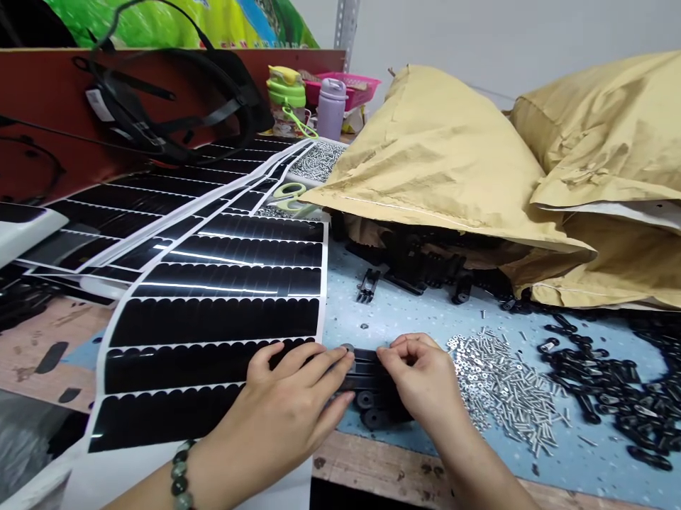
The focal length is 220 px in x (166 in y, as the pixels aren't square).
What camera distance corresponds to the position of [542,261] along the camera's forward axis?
0.308 metres

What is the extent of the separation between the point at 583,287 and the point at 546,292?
0.098 metres

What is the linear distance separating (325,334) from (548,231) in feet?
1.155

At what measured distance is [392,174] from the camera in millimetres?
288

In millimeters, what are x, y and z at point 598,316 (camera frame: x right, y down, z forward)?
(498, 158, 362)

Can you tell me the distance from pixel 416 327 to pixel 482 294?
6.25 inches

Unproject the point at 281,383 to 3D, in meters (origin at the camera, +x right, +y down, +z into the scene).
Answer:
(-0.049, 0.147, 0.201)

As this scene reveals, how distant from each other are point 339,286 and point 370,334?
0.340ft

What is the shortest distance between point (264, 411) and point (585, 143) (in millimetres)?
574

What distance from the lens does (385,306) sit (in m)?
0.335

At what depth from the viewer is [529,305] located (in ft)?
1.175

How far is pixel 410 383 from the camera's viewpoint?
19.9cm

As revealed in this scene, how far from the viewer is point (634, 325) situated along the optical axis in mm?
367

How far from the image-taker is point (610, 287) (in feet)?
1.120

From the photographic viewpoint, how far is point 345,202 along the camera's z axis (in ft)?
0.935

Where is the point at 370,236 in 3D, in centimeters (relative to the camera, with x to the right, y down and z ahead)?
(5.8, -4.6, 40.8)

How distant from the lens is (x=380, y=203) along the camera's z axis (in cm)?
28.7

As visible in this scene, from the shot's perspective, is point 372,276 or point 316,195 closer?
point 316,195

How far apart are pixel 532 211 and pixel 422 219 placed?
0.191 meters
